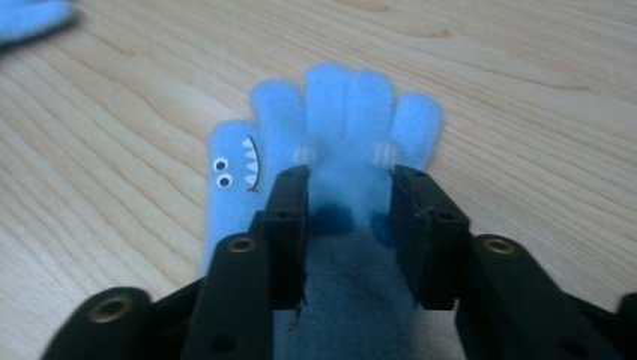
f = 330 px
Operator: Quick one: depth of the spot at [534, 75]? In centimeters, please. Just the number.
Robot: 14.6
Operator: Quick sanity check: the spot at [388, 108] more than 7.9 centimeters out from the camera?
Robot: yes
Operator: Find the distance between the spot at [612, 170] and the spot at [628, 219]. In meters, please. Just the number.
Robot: 0.020
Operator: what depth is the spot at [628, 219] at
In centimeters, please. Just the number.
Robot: 11.6
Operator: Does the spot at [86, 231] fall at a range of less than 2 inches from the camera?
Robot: no
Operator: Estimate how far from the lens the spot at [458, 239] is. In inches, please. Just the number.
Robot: 2.7
